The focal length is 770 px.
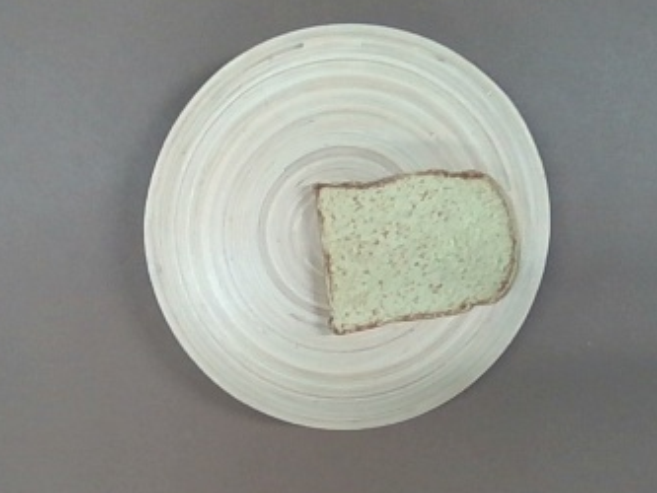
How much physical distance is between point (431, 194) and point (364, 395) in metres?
0.16

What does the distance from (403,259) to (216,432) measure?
8.30 inches

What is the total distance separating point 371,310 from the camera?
1.950 feet

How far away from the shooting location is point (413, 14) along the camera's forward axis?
0.62 meters

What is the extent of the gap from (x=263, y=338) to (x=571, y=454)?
0.28m

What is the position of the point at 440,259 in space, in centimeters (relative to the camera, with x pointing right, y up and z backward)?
(8.3, -1.1, -59.2)

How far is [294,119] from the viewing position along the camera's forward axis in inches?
23.34

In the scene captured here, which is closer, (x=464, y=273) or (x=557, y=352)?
(x=464, y=273)

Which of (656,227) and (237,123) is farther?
(656,227)

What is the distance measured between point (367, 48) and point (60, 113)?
242 mm

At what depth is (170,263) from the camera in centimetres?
57.5

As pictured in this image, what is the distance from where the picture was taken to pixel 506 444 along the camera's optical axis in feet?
2.13

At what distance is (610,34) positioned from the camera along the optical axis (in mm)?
633

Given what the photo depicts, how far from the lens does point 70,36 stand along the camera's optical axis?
0.59 metres

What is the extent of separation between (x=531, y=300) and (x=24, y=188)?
1.323 ft

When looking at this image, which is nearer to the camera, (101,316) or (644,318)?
(101,316)

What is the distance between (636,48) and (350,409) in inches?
13.92

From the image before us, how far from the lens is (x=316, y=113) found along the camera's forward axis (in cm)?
59.4

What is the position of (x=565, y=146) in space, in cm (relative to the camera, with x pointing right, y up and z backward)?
(18.3, 7.6, -63.8)

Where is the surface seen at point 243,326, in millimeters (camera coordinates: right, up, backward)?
(-68, -63, -598)

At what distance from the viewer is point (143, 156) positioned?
0.61 m
